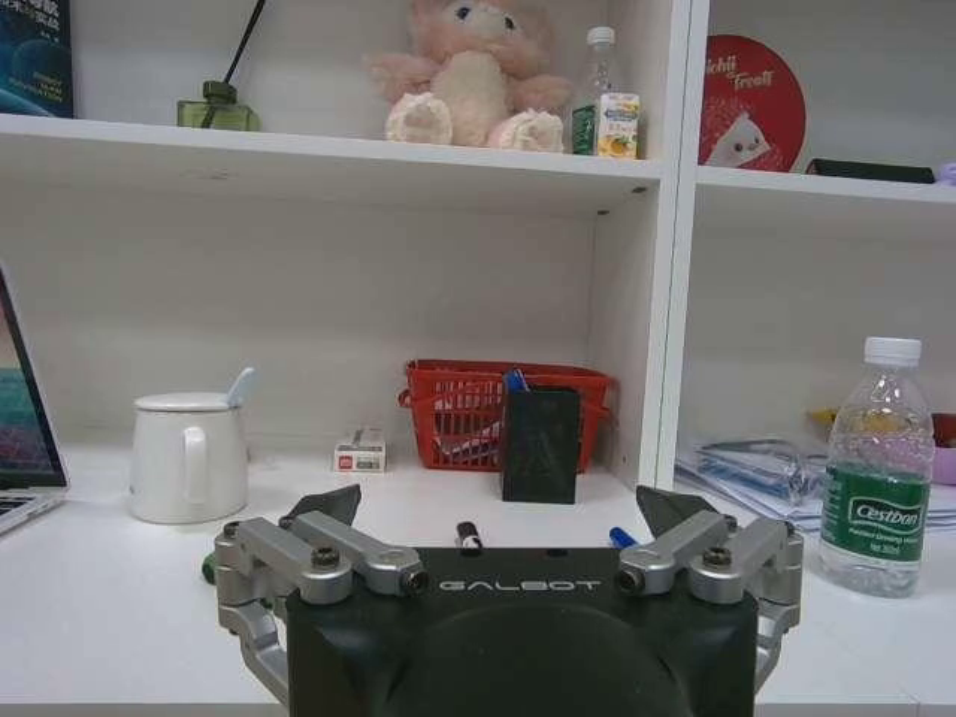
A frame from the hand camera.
From this vantage point, how far off is the shelves? Measure in meters.
~0.547 m.

Need depth of the bottle from the camera. Measure in meters.
~0.384 m.

How long is the bottle physically? Measure in meters.
~0.174 m.

How distant is the bottle from the shelves? Measure in meters.
~0.297 m.

